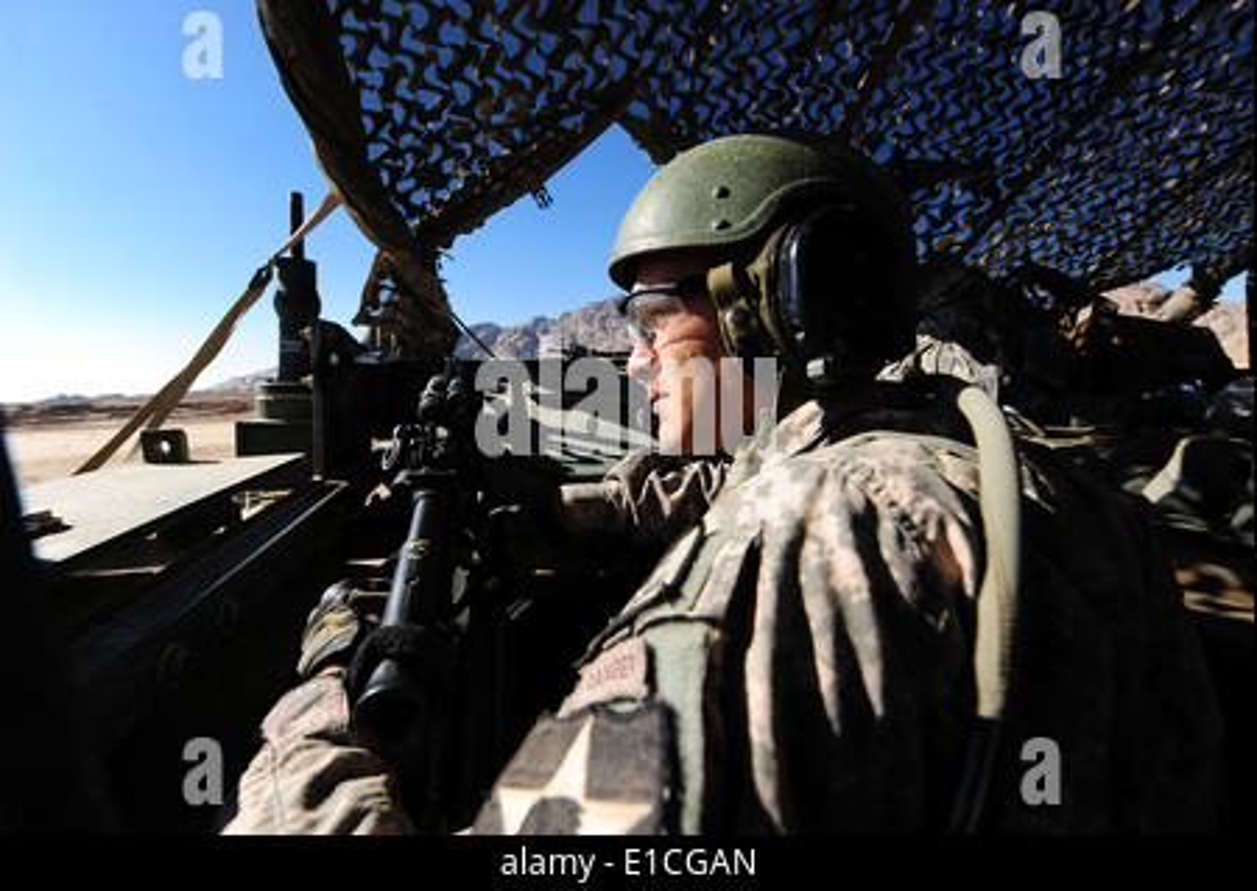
the rifle at pixel [417, 585] breadth: 7.1 cm
distance camera to the rifle at pixel [417, 585]: 83.5 cm
the camouflage helmet at pixel [772, 247] span across: 25.0 cm
estimated 3D distance, the rifle at pixel [417, 585] to the camouflage helmet at pixel [772, 247]: 55.7 cm
